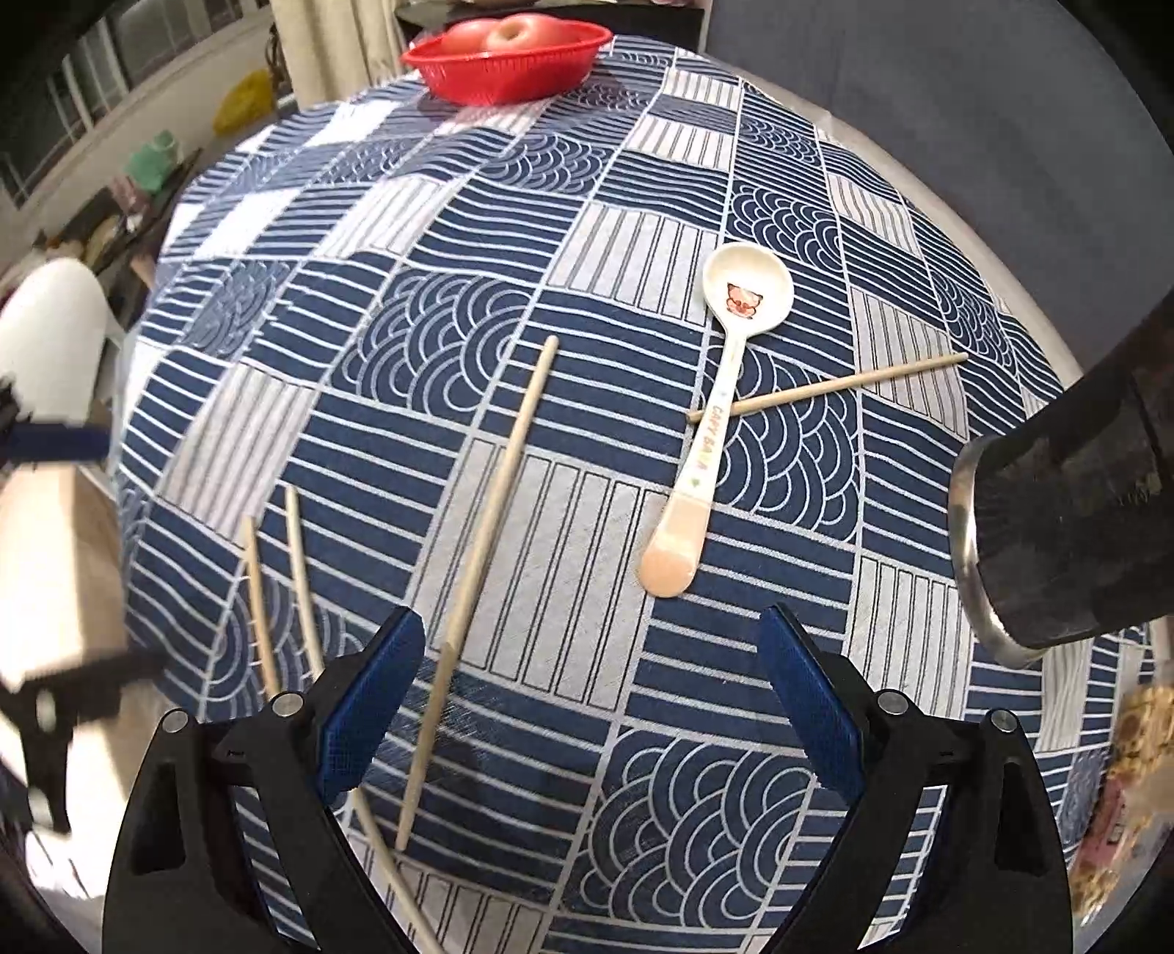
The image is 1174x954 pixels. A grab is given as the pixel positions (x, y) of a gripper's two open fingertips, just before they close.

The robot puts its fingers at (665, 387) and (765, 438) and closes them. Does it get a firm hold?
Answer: Yes

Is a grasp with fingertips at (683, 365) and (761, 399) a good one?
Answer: Yes

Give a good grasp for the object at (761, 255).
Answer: [[680, 378], [756, 414]]

